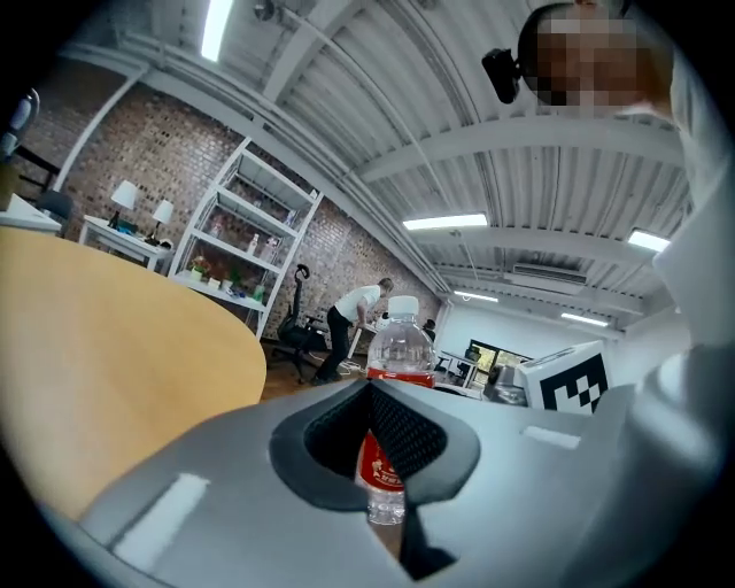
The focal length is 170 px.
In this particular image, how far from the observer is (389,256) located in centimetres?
376.4

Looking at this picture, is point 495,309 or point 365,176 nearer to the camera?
point 365,176

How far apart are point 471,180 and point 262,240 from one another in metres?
2.826

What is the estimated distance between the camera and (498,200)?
1.888 metres

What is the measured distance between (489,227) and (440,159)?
1.625m

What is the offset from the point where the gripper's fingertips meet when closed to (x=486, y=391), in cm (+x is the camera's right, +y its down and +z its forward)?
(10.6, 4.1, 2.2)

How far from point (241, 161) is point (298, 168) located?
957 mm

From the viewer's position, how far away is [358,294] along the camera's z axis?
1847 mm

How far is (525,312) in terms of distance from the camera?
3.672 metres

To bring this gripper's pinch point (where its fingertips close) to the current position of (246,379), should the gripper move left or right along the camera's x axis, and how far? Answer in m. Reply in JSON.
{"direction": "left", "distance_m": 0.231}

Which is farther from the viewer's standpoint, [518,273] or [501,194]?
[518,273]

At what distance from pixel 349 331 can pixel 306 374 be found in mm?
1544

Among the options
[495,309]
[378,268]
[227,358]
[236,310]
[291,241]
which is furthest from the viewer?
[495,309]

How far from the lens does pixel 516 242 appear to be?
6.934 ft

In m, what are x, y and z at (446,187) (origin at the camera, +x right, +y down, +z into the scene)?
(1.154, -1.483, 2.138)

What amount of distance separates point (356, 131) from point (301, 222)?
1.437m

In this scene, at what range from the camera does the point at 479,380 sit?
4.111 meters

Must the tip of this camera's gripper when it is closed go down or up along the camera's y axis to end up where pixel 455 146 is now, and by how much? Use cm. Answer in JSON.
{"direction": "up", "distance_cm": 146.3}

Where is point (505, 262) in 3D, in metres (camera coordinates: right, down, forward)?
(2.992, -0.620, 3.090)

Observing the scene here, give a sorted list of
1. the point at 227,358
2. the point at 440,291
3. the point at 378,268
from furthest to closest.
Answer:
the point at 440,291
the point at 378,268
the point at 227,358

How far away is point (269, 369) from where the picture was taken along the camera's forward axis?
1.604 m

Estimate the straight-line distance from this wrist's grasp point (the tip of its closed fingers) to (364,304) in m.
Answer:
1.665

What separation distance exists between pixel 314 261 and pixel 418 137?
2.165m

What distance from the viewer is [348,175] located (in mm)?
2102

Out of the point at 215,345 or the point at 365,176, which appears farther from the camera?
the point at 365,176

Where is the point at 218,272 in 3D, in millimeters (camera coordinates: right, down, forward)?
(-1327, -170, 1302)

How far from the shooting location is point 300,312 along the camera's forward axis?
2544 mm
